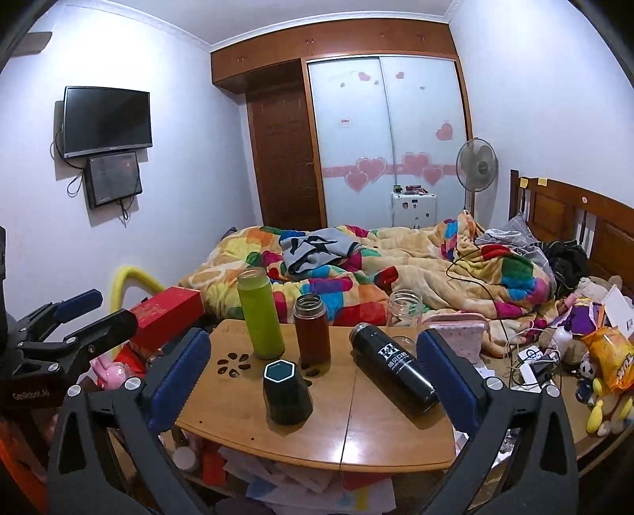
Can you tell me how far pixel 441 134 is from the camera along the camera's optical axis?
1.864m

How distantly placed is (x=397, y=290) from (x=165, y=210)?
5.551ft

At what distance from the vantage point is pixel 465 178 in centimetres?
151.5

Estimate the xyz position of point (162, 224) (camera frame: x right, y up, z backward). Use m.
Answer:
(-1.113, 0.292, -1.574)

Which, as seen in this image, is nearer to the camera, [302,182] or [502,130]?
[502,130]

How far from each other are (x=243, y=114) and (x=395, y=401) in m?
3.366

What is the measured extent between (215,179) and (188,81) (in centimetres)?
109.7

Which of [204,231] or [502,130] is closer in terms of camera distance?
[502,130]

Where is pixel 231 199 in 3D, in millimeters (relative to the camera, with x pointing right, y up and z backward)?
(-905, 716, -2609)

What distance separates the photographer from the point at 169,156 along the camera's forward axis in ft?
5.221

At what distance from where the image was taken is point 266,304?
431mm

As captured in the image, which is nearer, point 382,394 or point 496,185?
point 382,394

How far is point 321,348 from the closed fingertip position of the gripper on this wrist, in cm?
33.0

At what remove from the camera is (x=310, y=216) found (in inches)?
121.21

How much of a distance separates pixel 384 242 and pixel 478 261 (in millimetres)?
543

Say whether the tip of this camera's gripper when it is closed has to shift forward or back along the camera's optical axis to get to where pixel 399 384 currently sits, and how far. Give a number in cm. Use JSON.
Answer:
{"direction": "forward", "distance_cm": 19.5}

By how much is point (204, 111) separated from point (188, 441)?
2.626 metres

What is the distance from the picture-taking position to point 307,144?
273.3cm

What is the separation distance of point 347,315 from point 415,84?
2283mm

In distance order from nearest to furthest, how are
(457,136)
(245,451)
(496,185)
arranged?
1. (245,451)
2. (496,185)
3. (457,136)

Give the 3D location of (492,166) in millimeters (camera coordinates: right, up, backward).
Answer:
(1430, 762, -1428)

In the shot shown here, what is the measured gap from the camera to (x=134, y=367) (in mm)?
576

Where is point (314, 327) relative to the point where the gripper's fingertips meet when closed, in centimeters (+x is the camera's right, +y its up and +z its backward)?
(0.4, -7.5, -28.5)

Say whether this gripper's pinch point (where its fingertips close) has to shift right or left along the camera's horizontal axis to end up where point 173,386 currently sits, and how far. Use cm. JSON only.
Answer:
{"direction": "left", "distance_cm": 5.6}

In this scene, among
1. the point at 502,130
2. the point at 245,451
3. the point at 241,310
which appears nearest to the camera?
the point at 245,451

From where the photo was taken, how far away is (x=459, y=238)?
921 millimetres

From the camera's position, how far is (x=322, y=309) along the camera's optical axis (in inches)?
16.53
